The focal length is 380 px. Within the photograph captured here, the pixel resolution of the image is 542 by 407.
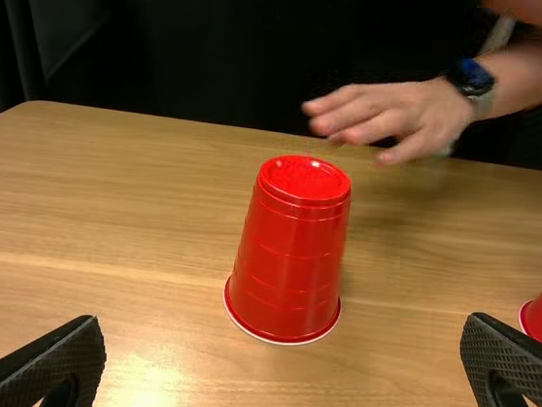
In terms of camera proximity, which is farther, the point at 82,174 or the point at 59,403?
the point at 82,174

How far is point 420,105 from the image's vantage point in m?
0.33

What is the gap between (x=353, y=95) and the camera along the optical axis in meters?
0.32

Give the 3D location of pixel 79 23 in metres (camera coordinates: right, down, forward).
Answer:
(-0.301, -0.283, 0.601)

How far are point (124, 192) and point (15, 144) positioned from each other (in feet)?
0.60

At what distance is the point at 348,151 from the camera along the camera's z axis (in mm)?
585

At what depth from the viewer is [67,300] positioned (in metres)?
0.28

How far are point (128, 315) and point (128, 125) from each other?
0.36 metres

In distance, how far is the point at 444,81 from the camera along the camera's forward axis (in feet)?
1.21

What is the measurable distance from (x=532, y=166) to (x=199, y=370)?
0.68 meters

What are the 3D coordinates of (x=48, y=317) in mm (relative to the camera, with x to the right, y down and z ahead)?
(-157, 80, 267)

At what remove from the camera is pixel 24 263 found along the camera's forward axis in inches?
12.12

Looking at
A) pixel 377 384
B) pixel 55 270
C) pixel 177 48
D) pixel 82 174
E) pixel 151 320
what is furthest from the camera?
pixel 177 48

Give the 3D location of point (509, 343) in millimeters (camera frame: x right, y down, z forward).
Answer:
(44, 26, 67)

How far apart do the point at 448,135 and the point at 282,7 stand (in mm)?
352

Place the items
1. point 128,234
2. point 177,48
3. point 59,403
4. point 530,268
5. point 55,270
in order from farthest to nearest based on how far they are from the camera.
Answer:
point 177,48, point 530,268, point 128,234, point 55,270, point 59,403

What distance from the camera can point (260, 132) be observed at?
0.60m

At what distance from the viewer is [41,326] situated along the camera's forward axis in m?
0.26

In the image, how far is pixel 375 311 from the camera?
1.012ft

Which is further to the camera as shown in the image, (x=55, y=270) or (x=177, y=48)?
(x=177, y=48)

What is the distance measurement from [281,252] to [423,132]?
7.03 inches

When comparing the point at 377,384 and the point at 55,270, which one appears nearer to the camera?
the point at 377,384

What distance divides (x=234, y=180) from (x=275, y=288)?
0.759ft
